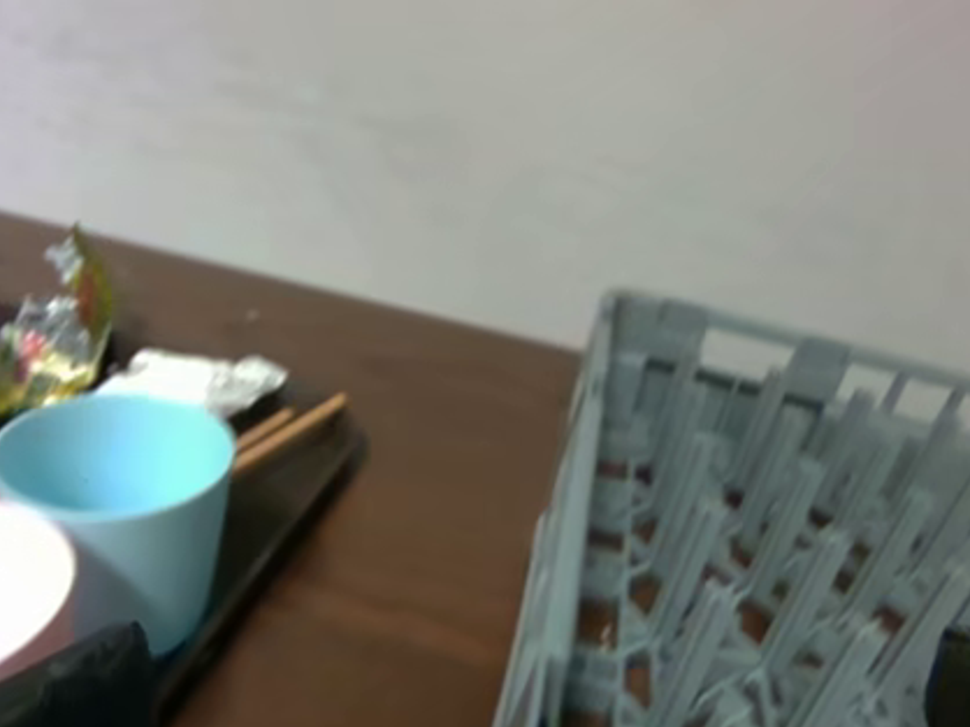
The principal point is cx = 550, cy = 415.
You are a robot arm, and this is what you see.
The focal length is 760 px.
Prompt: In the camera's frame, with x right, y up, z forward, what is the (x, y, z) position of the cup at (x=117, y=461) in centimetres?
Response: (-17.1, -1.9, 29.7)

